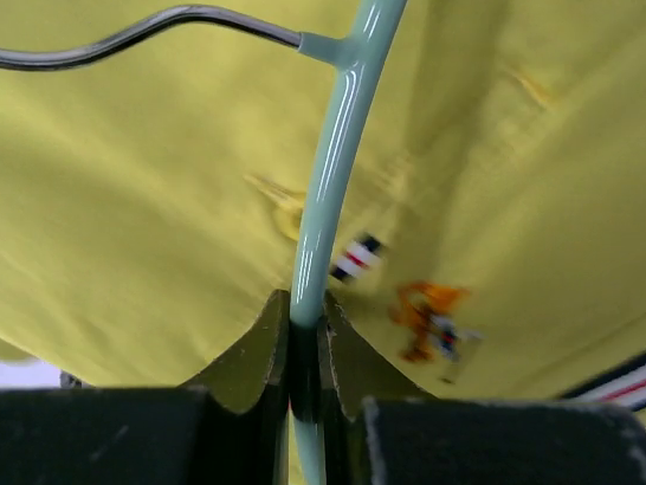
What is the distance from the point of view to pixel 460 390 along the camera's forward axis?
16.3cm

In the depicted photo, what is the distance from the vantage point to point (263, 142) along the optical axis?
133 mm

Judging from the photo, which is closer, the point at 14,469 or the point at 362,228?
the point at 14,469

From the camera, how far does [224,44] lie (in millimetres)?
123

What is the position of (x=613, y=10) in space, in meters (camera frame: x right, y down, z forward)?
(0.067, -0.054, 0.106)

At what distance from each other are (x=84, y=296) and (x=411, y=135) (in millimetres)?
132

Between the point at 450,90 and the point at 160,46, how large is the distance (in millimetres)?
80

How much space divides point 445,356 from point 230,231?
0.271 feet

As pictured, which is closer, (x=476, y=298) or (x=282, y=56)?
(x=282, y=56)

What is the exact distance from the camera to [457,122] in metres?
0.125

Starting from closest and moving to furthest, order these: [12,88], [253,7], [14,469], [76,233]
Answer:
[14,469]
[253,7]
[12,88]
[76,233]

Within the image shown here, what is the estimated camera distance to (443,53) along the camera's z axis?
11.8 centimetres

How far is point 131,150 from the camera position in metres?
0.140

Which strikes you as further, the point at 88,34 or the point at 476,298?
the point at 476,298

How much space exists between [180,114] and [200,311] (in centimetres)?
7.0

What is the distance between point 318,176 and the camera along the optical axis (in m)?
0.098

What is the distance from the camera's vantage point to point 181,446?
3.2cm

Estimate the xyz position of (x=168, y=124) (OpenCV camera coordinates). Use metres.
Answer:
(-0.045, -0.035, 0.135)

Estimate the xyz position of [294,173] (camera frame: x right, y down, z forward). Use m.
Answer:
(-0.008, -0.020, 0.134)

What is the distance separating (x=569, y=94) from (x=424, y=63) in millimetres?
37

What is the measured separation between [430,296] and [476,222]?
2.9 centimetres

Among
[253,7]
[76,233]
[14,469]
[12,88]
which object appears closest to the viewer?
[14,469]

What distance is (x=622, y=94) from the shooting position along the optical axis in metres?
0.114
